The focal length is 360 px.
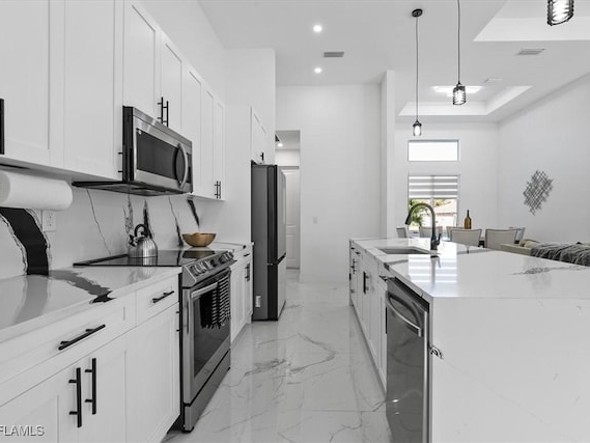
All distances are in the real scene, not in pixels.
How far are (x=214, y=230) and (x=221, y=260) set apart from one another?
60.6 inches

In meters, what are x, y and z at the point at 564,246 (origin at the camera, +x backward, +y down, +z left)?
(-3.33, 0.23, -2.52)

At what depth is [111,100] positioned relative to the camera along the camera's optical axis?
1.81 m

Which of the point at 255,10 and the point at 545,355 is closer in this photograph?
the point at 545,355

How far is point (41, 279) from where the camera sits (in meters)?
1.55

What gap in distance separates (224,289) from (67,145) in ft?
4.50

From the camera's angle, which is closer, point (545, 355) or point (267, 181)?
point (545, 355)

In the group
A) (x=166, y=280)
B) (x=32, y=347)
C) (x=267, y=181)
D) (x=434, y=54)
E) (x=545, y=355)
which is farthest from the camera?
(x=434, y=54)

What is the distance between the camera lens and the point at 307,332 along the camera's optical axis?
3.66 m

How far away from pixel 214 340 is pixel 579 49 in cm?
610

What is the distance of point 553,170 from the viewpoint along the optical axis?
6721 mm

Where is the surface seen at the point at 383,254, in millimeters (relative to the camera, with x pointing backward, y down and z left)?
(-2517, 232, -616)

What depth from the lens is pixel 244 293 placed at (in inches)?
141

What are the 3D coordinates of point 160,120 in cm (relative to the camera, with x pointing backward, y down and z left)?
(-239, -66, 88)

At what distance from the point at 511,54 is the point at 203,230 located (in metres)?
5.02

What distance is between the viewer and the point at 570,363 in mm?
1152

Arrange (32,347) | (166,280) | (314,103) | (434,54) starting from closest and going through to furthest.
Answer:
(32,347) → (166,280) → (434,54) → (314,103)

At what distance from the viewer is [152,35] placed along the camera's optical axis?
2.28 metres

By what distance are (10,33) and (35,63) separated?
12 centimetres

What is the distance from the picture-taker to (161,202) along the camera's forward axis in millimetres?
3113

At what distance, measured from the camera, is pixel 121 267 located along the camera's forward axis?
1932 millimetres

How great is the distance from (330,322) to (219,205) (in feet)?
5.83

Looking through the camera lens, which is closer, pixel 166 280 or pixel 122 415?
pixel 122 415
